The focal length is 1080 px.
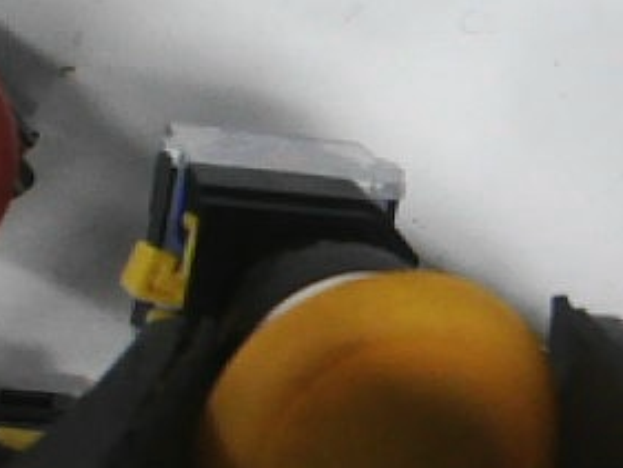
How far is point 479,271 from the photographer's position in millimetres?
242

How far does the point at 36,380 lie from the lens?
229 millimetres

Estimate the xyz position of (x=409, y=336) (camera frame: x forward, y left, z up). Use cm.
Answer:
(11.1, -1.0, -1.0)

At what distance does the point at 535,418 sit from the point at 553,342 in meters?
0.014

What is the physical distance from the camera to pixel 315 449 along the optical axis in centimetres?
11.0

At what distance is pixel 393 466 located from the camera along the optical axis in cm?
11.2

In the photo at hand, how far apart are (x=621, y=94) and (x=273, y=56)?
81 millimetres

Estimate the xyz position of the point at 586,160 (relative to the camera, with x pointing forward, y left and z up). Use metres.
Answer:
(0.243, -0.062, 0.016)

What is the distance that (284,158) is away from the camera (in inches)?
6.90

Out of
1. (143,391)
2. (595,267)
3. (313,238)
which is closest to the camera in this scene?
(143,391)

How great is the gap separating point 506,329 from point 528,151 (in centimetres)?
13.0

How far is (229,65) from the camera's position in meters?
0.222

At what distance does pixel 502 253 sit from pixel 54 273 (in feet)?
0.315

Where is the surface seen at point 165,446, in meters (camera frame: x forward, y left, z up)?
(0.103, 0.013, -0.019)

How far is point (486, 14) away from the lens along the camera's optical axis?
23.1 cm

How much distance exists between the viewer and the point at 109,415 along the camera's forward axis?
9.9cm

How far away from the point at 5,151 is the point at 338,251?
4.6 cm

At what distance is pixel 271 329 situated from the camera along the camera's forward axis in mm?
113

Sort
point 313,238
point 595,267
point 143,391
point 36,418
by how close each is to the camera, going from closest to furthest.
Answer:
point 143,391, point 313,238, point 36,418, point 595,267

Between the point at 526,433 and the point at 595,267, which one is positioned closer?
the point at 526,433

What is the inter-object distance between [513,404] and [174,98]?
12.6cm

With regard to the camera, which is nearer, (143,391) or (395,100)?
(143,391)
